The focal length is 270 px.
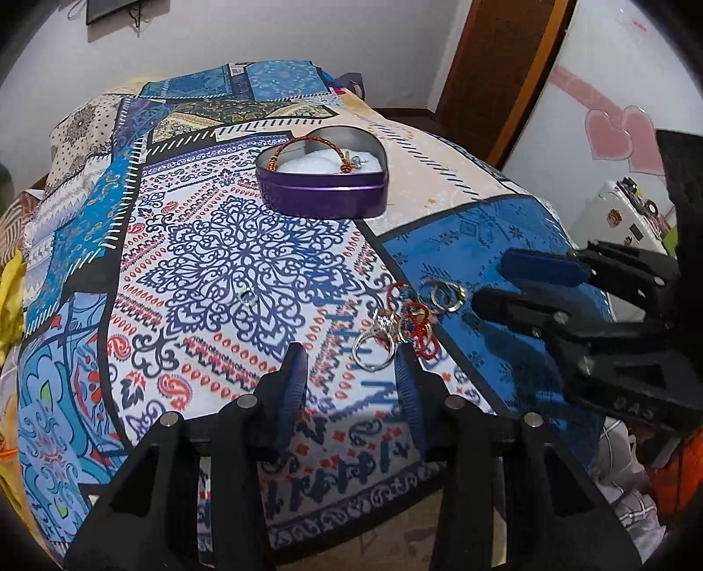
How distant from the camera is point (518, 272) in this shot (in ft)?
0.479

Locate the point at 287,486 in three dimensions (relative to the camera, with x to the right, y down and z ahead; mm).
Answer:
(-25, 77, 79)

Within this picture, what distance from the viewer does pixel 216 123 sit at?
0.805 ft

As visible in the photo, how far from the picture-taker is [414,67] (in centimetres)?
147.7

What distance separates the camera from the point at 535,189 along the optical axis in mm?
927

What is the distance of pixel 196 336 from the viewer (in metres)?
0.110

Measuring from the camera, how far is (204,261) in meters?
0.154

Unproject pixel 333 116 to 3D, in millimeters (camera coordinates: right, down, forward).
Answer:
(-24, -217, 303)

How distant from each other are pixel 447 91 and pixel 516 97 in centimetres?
62.4

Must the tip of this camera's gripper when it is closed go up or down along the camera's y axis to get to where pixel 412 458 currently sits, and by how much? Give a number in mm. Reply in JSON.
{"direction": "down", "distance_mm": 39}

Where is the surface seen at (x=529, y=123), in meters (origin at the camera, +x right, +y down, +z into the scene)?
(0.759, -0.686, 0.817)

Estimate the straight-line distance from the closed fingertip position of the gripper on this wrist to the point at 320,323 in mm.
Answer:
23

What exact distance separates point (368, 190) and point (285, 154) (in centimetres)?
8.3

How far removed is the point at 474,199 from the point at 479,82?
6.407 ft

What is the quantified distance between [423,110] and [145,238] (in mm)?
2355

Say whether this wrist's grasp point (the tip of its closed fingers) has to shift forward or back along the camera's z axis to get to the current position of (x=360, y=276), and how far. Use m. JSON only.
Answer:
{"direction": "forward", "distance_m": 0.026}

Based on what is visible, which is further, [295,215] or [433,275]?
[295,215]

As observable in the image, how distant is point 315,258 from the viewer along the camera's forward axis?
0.163 m

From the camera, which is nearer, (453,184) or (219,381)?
(219,381)

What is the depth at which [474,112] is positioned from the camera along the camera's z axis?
59.94 inches

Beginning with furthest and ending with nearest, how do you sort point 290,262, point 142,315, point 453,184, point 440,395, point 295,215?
point 453,184 > point 295,215 > point 290,262 > point 142,315 > point 440,395

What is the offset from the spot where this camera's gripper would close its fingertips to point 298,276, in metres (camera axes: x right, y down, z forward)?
(-0.030, -0.039, 0.023)

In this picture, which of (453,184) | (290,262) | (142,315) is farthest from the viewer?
(453,184)

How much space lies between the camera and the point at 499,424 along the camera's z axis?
67mm

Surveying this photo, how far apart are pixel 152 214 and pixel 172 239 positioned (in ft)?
0.136

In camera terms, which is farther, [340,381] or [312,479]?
[340,381]

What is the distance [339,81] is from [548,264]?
1.547m
